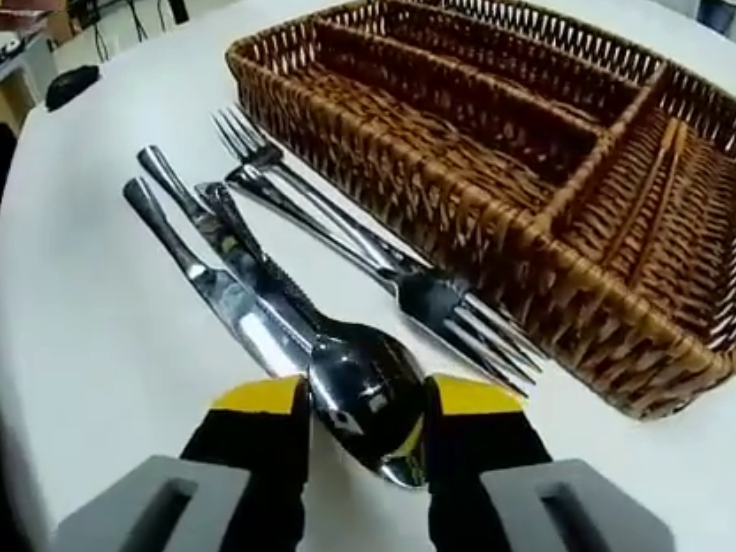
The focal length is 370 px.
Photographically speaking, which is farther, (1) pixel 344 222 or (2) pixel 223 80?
(2) pixel 223 80

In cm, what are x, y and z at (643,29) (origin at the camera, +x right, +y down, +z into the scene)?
(42.5, -34.5, 35.2)

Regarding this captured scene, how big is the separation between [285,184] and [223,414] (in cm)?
14.7

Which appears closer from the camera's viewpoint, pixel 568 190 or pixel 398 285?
pixel 568 190

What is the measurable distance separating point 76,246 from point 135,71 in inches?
12.51

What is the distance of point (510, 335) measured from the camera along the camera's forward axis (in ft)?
0.456

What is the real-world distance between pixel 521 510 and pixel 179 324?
156 mm

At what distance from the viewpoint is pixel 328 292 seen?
16.3cm

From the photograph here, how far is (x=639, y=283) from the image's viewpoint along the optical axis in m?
0.142

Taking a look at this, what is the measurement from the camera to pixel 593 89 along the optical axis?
0.633 feet

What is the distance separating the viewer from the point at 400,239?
0.577 feet

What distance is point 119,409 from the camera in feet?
0.440

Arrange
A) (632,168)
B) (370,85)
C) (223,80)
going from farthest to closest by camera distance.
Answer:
(223,80) > (370,85) > (632,168)

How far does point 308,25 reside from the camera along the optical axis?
25.3cm

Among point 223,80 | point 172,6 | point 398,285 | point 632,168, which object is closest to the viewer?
point 398,285

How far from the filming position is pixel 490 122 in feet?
0.617

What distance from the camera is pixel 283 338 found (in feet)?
0.498

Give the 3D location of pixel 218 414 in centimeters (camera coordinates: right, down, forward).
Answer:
(-3.8, 3.8, 8.8)

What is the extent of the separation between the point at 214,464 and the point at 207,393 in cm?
7.7

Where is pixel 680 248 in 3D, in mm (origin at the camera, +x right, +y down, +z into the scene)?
(166, -6, 147)

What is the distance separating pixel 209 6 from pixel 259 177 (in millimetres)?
4329

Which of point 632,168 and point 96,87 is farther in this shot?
point 96,87

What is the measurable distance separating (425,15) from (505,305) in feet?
0.855
